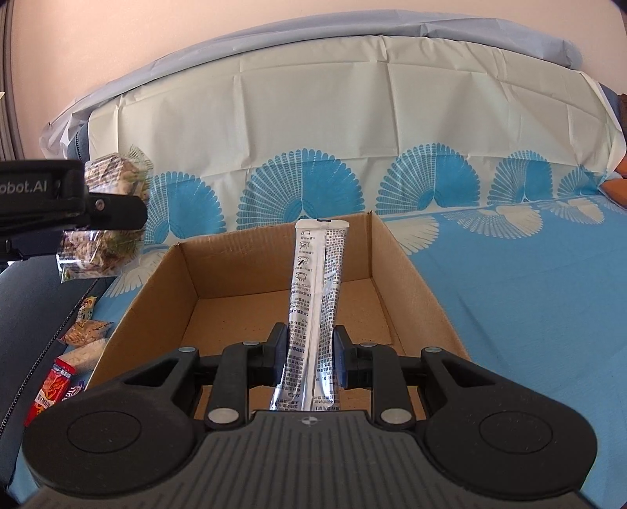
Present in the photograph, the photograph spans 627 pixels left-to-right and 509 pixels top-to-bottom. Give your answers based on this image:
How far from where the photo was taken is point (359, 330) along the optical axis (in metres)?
0.33

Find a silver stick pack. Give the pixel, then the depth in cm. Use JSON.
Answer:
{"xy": [316, 309], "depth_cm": 12.3}

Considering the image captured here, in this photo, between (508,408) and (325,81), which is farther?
(325,81)

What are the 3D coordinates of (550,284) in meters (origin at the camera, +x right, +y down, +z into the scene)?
(0.387, 0.036, 0.353)

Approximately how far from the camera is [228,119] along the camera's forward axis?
0.54 meters

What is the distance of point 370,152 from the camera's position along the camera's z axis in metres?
0.58

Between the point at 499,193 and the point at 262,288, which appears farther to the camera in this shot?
the point at 499,193

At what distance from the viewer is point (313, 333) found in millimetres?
121

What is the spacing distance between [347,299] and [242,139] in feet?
1.29

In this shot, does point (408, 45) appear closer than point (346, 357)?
No

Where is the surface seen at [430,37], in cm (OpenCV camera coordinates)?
(29.0, -54.7, 50.8)

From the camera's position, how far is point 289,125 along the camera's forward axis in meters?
0.55

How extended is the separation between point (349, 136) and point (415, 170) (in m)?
0.16

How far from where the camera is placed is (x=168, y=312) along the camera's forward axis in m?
0.33

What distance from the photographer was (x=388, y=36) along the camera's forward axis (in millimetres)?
504

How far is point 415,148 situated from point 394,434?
631 mm

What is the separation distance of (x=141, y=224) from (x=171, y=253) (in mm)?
242

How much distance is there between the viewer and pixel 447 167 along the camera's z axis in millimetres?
587

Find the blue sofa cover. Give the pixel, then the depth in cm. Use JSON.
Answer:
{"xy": [529, 313], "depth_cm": 31.8}
